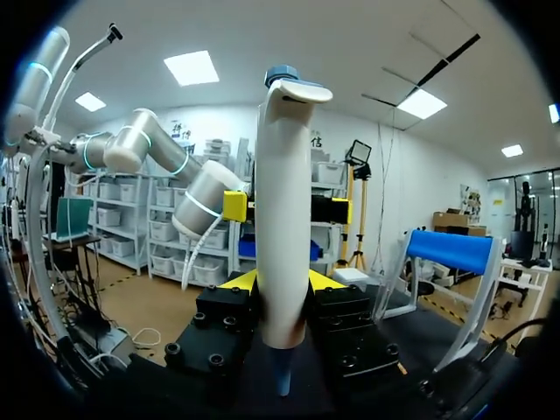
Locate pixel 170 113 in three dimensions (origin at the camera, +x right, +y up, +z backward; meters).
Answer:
(-1.942, 1.563, -2.428)

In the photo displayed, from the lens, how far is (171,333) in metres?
0.99

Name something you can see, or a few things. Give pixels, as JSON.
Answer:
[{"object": "pipette", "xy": [280, 219]}]

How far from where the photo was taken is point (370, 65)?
1.38 meters

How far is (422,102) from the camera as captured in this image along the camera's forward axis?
5.527 ft

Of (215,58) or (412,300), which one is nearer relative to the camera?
(412,300)

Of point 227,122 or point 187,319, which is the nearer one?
point 187,319

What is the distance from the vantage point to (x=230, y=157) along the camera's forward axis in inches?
91.64

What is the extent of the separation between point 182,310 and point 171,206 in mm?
1231

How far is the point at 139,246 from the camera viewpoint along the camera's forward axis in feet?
6.65

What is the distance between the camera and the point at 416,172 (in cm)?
262.2

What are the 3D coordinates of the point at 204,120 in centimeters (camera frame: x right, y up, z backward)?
(-123.5, 131.2, -246.0)

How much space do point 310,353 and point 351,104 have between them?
9.221ft

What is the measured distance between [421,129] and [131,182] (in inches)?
198.15

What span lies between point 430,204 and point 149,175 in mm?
4552

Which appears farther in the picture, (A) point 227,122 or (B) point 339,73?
(A) point 227,122

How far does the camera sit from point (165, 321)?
1.12m

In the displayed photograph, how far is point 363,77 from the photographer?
63.88 inches
